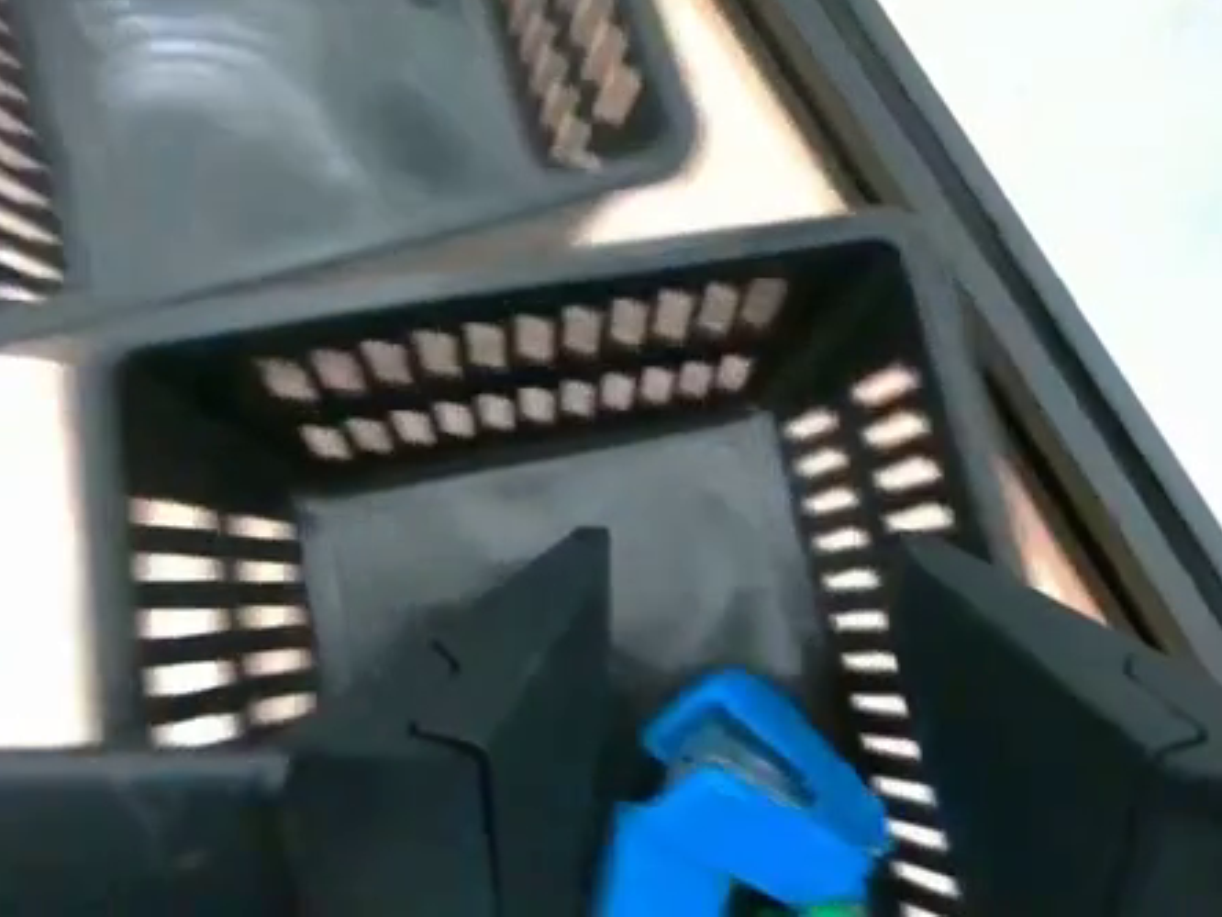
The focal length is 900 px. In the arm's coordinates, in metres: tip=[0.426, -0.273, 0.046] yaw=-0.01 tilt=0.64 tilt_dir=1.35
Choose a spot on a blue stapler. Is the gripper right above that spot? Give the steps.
Blue stapler: pixel (736, 769)
Where the gripper would land: (689, 601)
Offset right in the image: about 0.004 m
Offset up in the image: about -0.026 m
Image right, in the arm's axes = (cos(yaw), sin(yaw)) = (cos(-0.01), sin(-0.01)) = (1.000, -0.010)
Image up, in the arm's axes = (-sin(yaw), cos(yaw)) = (0.010, 1.000)
Move = offset right * image right + offset up * image up = 0.004 * (1.000, -0.010) + (-0.026) * (0.010, 1.000) = (0.004, -0.026) m
Target = tip + move = (0.426, -0.273) + (0.004, -0.026) = (0.430, -0.299) m
Length of the move = sqrt(0.004^2 + (-0.026)^2) = 0.026 m
Lined up (within 0.02 m)? 0.026 >= 0.02, so no
